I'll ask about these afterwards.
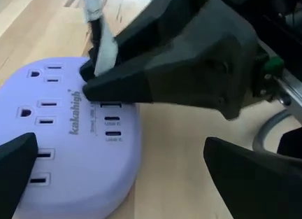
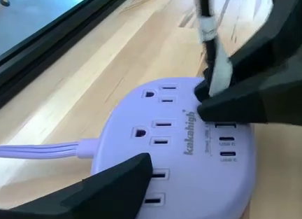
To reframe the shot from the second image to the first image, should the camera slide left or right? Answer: right
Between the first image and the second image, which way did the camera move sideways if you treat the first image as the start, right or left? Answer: left
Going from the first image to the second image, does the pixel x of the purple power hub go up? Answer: yes
